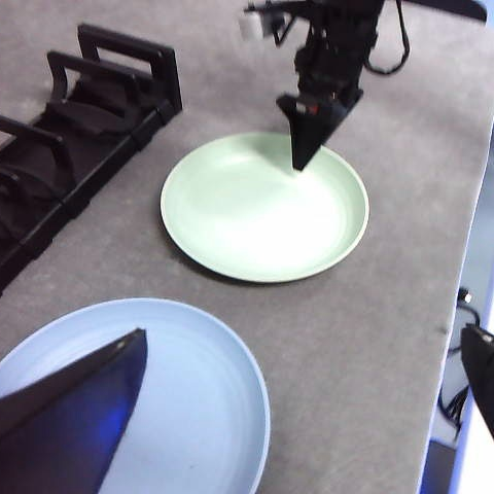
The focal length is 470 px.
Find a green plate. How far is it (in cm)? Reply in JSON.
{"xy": [257, 220], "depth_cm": 46.5}
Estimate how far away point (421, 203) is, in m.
0.502
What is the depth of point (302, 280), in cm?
42.6
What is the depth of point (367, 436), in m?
0.343
